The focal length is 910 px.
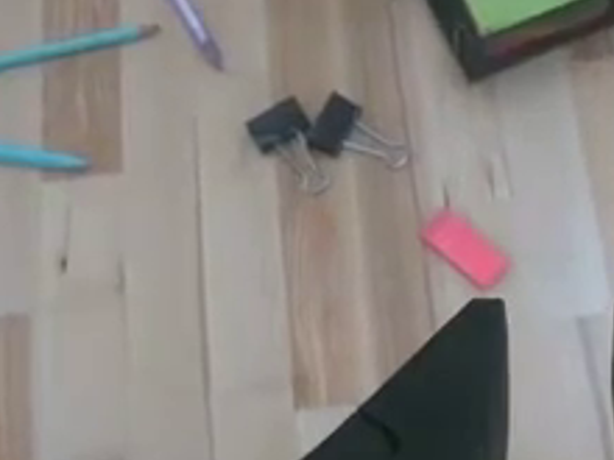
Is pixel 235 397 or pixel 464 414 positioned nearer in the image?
pixel 464 414

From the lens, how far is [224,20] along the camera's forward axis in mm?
559

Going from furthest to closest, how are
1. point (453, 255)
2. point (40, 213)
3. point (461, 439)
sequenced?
point (40, 213), point (453, 255), point (461, 439)

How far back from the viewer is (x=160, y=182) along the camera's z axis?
53.8cm

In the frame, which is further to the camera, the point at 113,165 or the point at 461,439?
the point at 113,165

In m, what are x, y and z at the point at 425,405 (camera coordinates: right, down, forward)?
(0.010, 0.015, 0.076)

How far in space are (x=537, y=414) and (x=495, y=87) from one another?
18.8cm

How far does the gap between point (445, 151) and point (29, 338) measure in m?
0.249

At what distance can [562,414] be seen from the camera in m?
0.466

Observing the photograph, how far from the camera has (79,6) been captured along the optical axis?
0.577m

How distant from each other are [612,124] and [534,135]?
46 millimetres

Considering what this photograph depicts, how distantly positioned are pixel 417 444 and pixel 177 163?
1.575 ft

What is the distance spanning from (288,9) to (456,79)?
0.368 ft

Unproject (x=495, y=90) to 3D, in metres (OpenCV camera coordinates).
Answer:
(0.111, -0.082, 0.519)

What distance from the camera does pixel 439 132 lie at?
1.699ft

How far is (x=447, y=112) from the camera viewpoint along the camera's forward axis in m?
0.520

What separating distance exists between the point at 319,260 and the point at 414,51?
5.41 inches

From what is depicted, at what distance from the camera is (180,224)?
53.0cm

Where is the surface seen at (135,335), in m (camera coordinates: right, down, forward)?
(-0.089, 0.057, 0.517)

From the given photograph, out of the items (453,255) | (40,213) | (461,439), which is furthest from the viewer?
(40,213)

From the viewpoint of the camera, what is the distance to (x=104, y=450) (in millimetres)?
504

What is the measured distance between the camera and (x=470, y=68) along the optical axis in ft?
1.690
